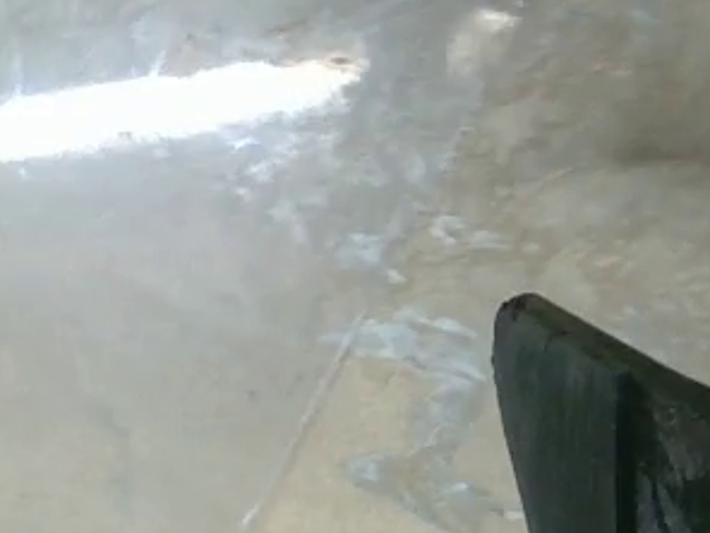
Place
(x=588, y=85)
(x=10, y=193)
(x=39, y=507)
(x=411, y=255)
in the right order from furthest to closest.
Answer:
(x=39, y=507) > (x=10, y=193) > (x=411, y=255) > (x=588, y=85)

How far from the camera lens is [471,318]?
7.66 inches

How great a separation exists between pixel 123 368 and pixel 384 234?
80mm

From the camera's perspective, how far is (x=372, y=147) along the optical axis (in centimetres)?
18.0

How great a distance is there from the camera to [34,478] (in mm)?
273

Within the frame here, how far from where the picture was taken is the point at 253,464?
0.239m

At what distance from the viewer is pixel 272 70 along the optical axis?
17.7 cm

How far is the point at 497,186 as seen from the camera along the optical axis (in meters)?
0.177

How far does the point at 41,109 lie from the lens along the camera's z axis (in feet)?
0.652

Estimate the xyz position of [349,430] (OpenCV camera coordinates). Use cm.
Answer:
(-0.2, 3.4, 22.2)

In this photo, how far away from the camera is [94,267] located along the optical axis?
0.219 metres

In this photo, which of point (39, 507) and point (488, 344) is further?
point (39, 507)

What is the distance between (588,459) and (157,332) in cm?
12.5

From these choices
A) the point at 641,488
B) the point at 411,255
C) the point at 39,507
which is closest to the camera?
the point at 641,488

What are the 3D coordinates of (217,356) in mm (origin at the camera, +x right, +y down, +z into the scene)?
(-30, 19, 223)

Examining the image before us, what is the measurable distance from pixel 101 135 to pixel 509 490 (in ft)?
0.353

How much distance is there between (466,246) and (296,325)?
42 millimetres

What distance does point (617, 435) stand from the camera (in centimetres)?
11.2

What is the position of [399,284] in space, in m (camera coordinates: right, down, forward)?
(0.007, 0.003, 0.195)

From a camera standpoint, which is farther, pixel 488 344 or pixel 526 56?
pixel 488 344

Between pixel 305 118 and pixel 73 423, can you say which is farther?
pixel 73 423

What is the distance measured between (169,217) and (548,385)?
0.314 feet
